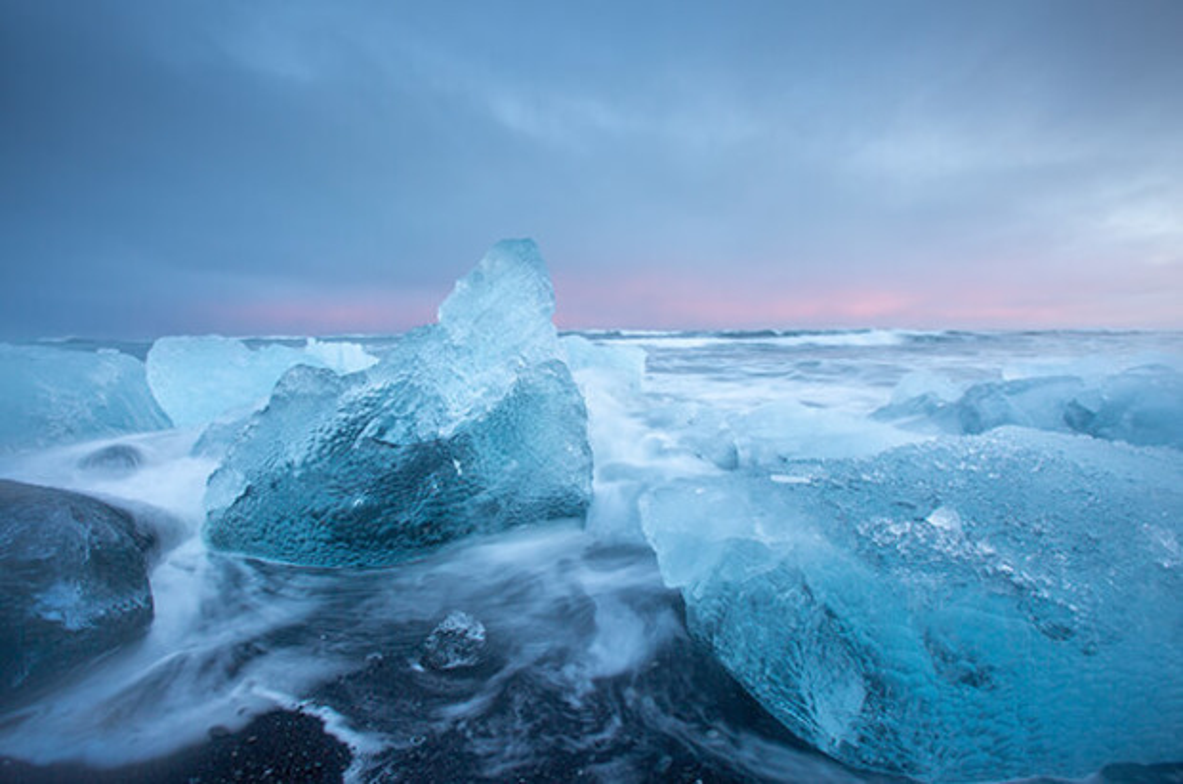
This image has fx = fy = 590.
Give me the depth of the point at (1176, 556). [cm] 100.5 cm
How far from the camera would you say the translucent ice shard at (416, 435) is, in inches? 60.2 in
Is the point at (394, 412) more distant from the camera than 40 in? yep
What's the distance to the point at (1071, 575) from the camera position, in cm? 98.4 cm
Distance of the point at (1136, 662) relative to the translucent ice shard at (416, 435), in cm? 146.3 cm
